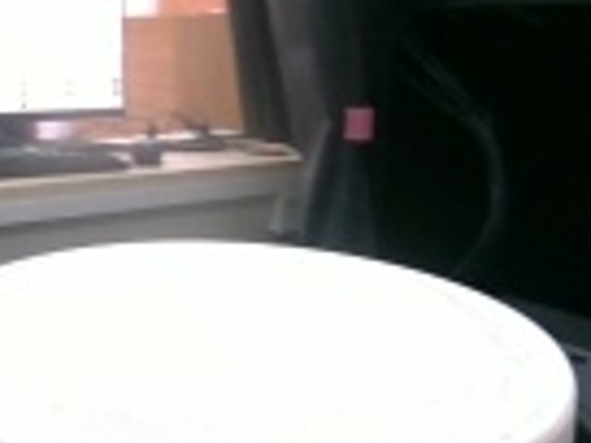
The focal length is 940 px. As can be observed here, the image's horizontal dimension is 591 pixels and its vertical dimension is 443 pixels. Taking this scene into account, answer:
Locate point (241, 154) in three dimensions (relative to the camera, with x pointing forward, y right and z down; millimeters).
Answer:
(2065, -123, -142)

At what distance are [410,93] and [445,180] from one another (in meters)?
0.162

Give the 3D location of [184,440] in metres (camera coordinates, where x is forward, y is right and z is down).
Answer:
(0.062, -0.007, 0.015)

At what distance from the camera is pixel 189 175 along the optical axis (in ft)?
6.036

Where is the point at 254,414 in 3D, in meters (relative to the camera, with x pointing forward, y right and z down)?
(0.067, -0.003, 0.014)

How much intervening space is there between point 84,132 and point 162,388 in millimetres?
2106

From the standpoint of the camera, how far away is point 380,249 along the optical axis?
5.420ft

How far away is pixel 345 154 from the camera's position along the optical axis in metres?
1.593

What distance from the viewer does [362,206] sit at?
161.2cm

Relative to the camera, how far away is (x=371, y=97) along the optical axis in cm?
157.6

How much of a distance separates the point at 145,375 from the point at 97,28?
6.444 ft

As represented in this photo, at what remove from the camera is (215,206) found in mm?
1894

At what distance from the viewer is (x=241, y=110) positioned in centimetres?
226.2

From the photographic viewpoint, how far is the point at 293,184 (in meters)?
2.002

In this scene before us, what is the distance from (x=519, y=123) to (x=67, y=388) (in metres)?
1.612

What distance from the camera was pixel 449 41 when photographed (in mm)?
1654
